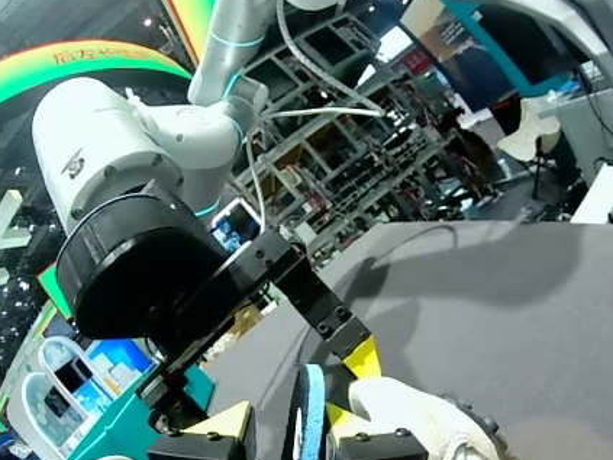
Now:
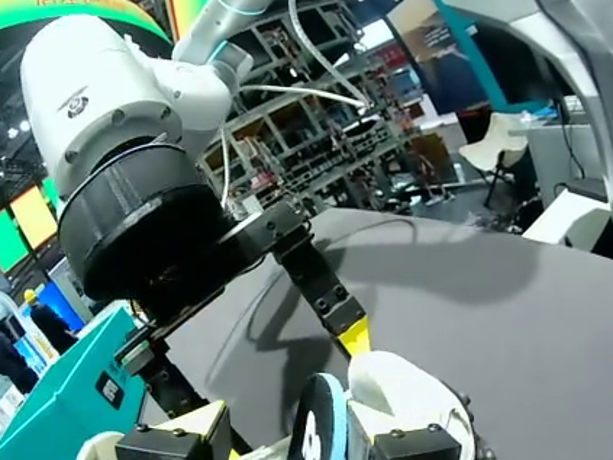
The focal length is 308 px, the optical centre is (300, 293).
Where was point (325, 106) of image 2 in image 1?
[360, 123]
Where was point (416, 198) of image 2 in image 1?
[467, 201]
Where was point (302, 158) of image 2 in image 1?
[347, 178]
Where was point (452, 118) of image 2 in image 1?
[487, 113]
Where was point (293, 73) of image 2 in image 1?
[323, 94]
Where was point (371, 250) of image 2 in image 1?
[413, 262]
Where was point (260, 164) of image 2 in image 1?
[306, 190]
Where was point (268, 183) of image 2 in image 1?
[318, 208]
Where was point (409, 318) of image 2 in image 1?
[450, 330]
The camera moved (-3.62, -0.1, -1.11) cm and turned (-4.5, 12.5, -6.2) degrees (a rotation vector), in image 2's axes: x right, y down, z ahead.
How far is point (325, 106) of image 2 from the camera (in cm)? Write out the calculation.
Match in image 1: (360, 123)
Lens distortion: too large to triangulate
Depth by eye: about 227.1 cm
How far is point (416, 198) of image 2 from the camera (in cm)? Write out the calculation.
Match in image 1: (467, 201)
Lens distortion: too large to triangulate
Depth by eye: about 273.4 cm
